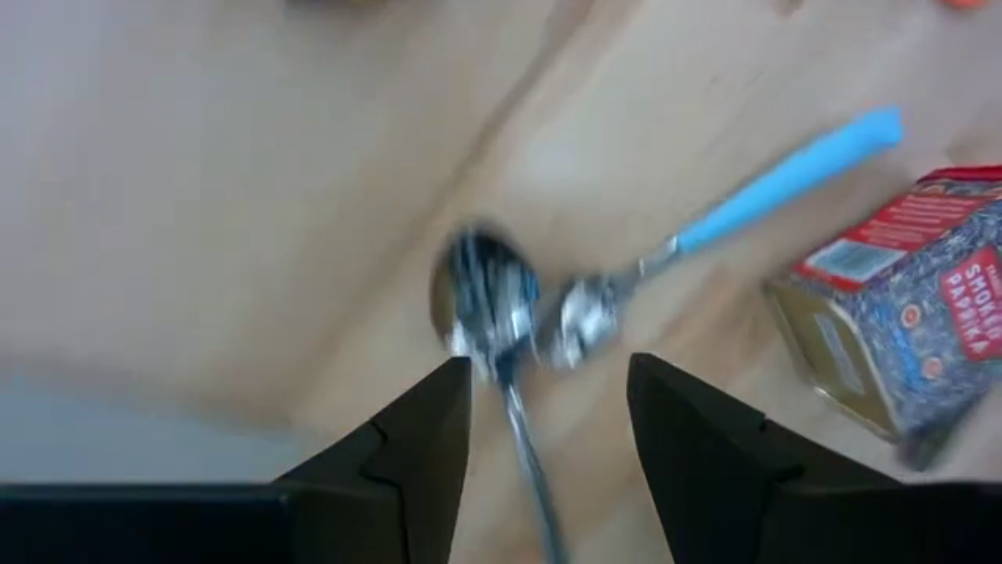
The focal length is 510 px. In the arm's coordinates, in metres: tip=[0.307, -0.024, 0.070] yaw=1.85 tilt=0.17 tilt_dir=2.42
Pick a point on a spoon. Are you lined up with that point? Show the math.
Spoon: at (580, 326)
Going straight down, the gripper lands at: (508, 295)
Offset right in the picture ~ 0.027 m
Offset up in the picture ~ -0.014 m
Picture right, in the arm's axes = (cos(yaw), sin(yaw)) = (cos(1.85), sin(1.85)) = (-0.276, 0.961)
Picture up, in the arm's axes = (-sin(yaw), cos(yaw)) = (-0.961, -0.276)
Move = offset right * picture right + offset up * picture up = 0.027 * (-0.276, 0.961) + (-0.014) * (-0.961, -0.276) = (0.006, 0.030) m
Goal = tip + move = (0.307, -0.024) + (0.006, 0.030) = (0.313, 0.006) m
Length of the move = sqrt(0.006**2 + 0.030**2) = 0.031 m
Lined up (within 0.02 m)? 0.031 >= 0.02, so no
